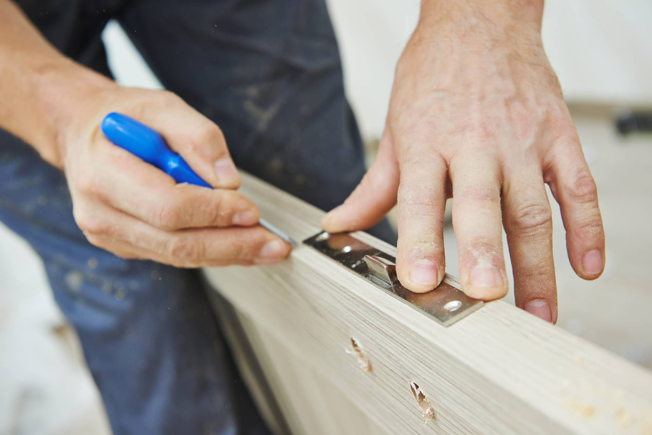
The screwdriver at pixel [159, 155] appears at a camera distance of 0.339 m.
